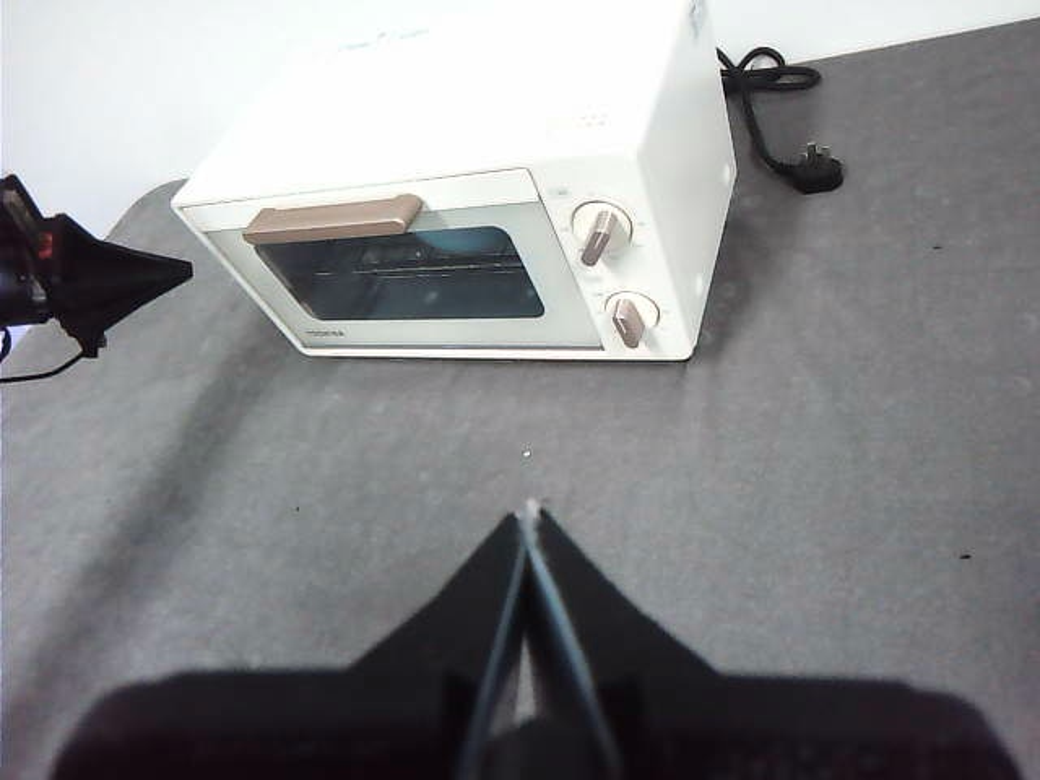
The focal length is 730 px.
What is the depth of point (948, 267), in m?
0.516
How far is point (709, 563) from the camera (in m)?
0.443
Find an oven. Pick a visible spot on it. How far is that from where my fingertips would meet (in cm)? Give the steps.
Where the fingertips would meet: pixel (532, 529), depth ≈ 13.4 cm
Oven: pixel (489, 114), depth ≈ 45.2 cm
Forward = object depth − fingertip depth = 45.2 − 13.4 = 31.8 cm
Right of the fingertips ≈ -2.6 cm
Down from the fingertips ≈ -19.4 cm
Distance = √(forward² + right² + down²) = √(31.8² + (-2.6)² + (-19.4)²) = 37.3 cm
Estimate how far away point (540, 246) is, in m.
0.462
